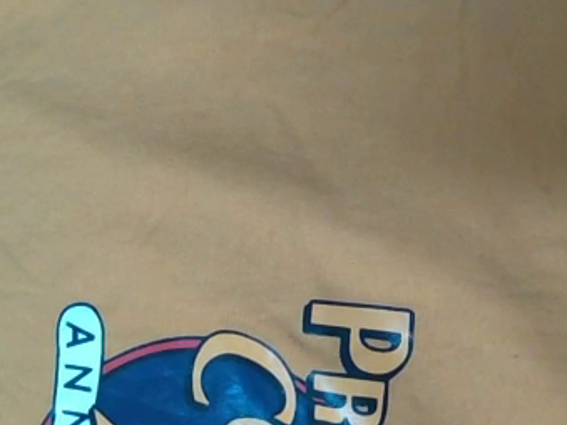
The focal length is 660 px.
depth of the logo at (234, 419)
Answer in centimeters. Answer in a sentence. The camera is separated from the logo at (234, 419) by 21.4 cm.
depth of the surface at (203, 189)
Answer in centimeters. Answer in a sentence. The camera is separated from the surface at (203, 189) by 22.6 cm.
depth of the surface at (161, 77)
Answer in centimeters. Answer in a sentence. The camera is separated from the surface at (161, 77) by 23.6 cm.
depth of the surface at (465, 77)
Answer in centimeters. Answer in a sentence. The camera is separated from the surface at (465, 77) by 19.6 cm.
